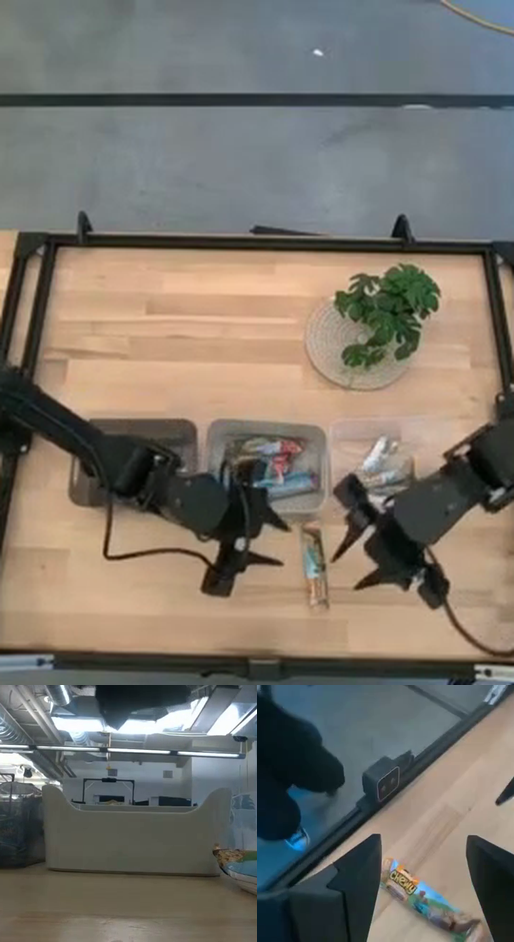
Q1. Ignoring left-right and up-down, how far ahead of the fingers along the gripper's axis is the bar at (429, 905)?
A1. About 10.0 cm along the axis.

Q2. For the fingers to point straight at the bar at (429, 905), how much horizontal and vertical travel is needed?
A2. Approximately 1.7 cm right and 12.1 cm down.

